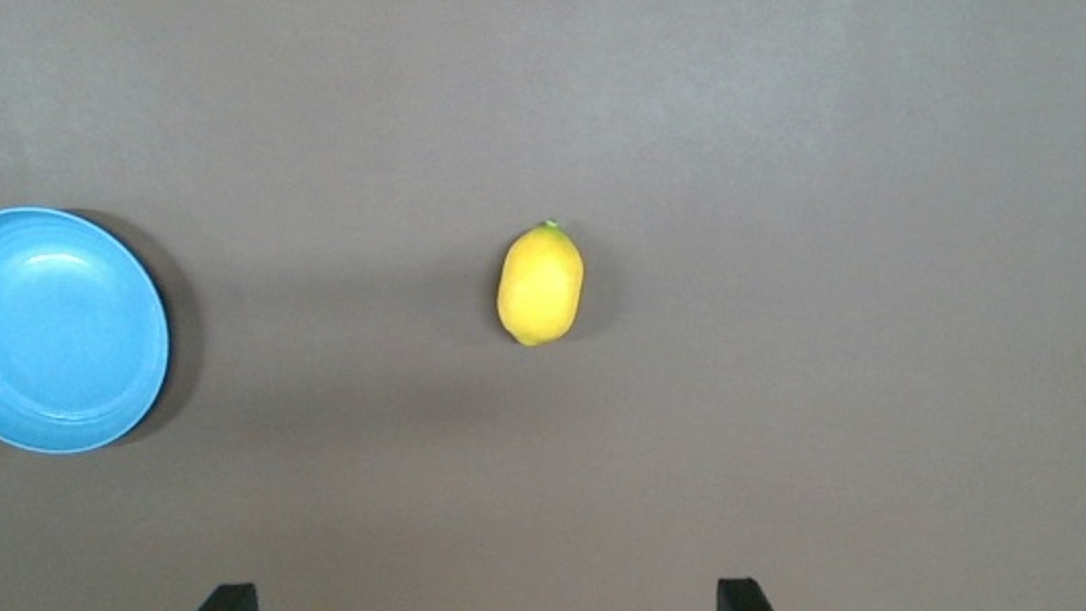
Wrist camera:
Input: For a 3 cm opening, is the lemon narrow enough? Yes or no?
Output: No.
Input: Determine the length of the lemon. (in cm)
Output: 8.9 cm.
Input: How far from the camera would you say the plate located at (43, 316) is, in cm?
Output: 61.6 cm.
